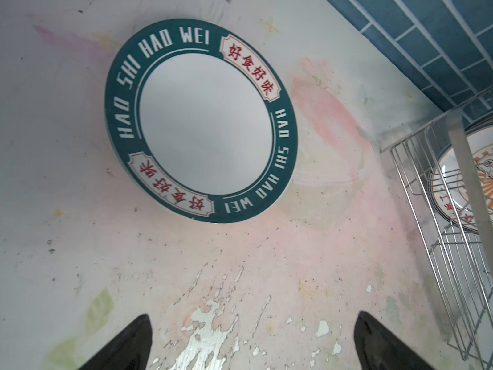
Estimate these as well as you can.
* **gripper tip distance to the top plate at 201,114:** 7.4in.
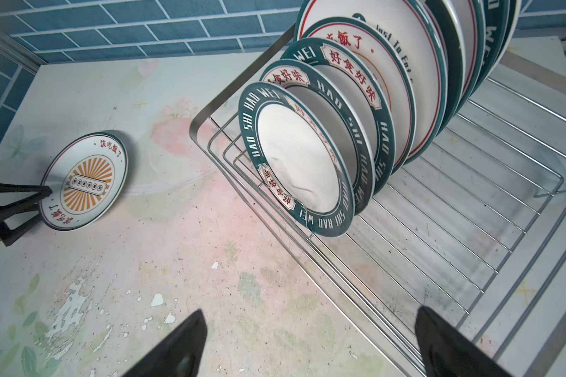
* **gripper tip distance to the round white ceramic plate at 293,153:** 7.3in.
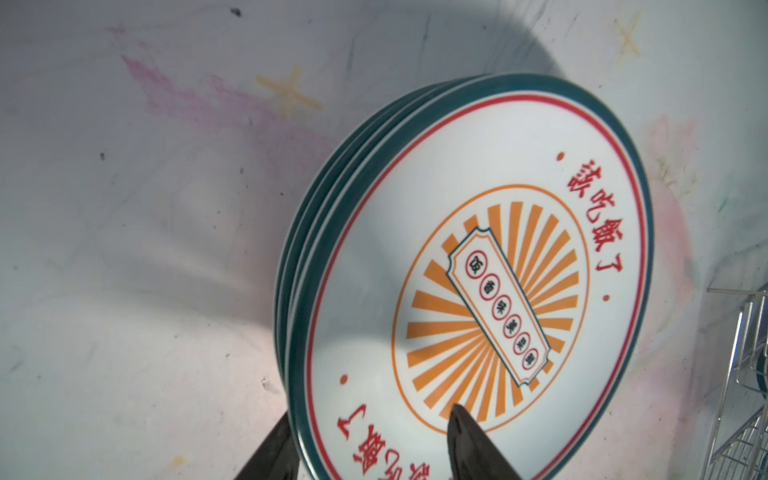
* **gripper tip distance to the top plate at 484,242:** 3.1in.
